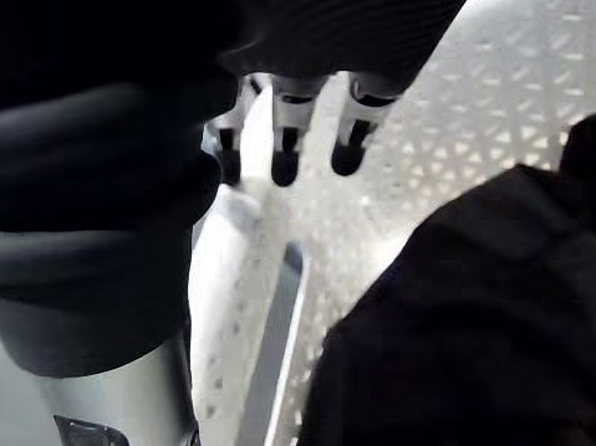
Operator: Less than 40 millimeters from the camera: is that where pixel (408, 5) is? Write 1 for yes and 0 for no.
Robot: 0
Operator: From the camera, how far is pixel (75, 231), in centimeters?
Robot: 5.4 centimeters
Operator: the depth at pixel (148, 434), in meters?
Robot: 0.085 meters
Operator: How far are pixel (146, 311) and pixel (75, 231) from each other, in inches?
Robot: 0.8 inches
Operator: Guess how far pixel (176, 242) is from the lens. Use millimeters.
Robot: 65 millimeters
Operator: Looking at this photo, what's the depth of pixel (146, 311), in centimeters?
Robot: 6.7 centimeters
